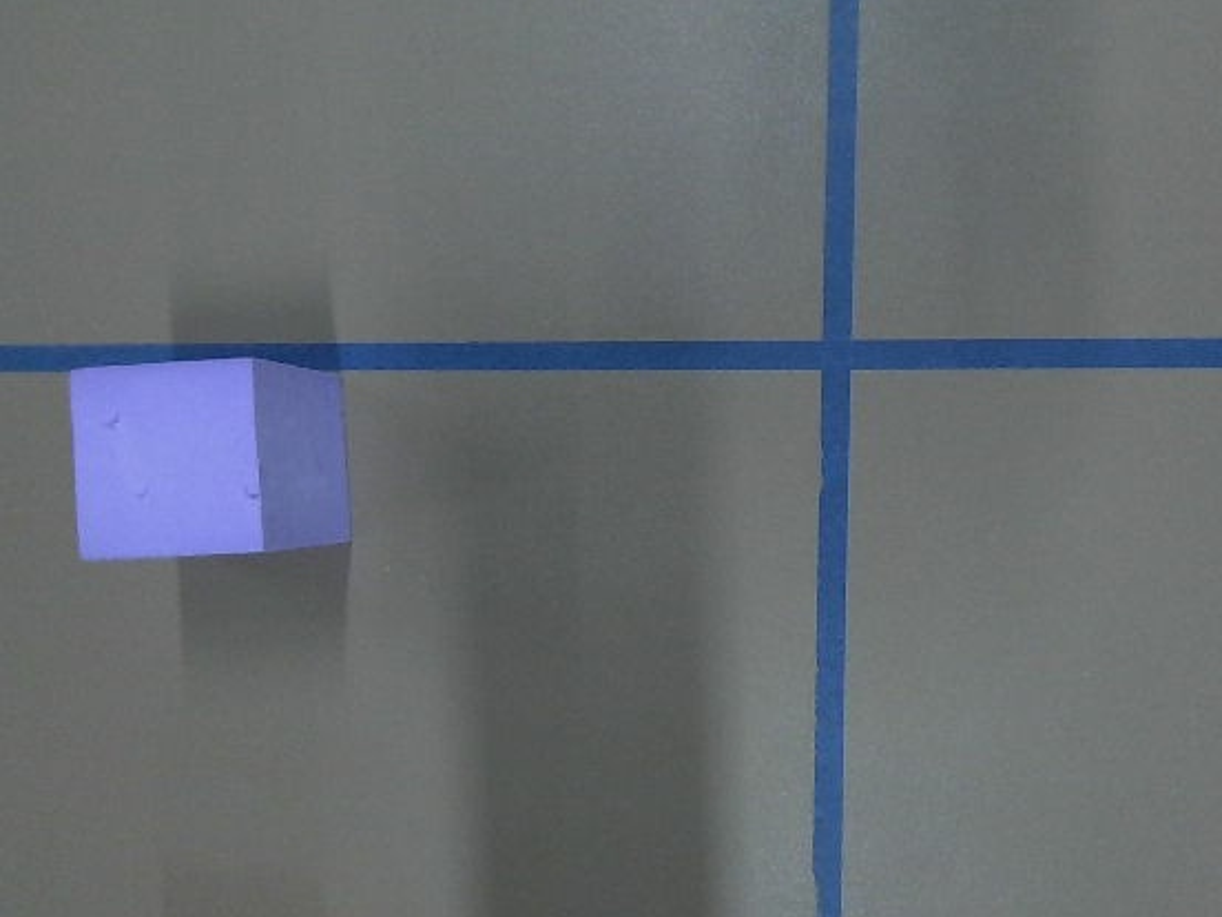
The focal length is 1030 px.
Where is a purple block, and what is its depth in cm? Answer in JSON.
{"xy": [206, 455], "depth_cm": 31.4}
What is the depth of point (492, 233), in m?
0.364
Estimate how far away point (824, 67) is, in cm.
35.1
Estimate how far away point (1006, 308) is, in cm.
34.6
